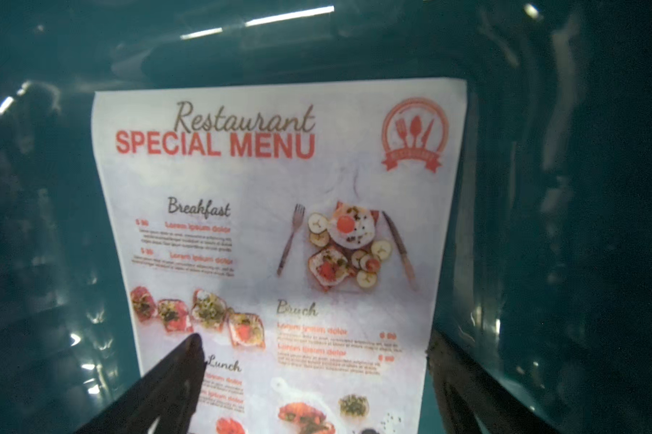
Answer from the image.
Question: Sideways move to line up with the red-headed SPECIAL MENU sheet near <280, 193>, please.
Answer: left: 1.4 centimetres

Question: by how far is the red-headed SPECIAL MENU sheet near <280, 193> above or below the gripper axis in the wrist cam image
Answer: up: 5.3 centimetres

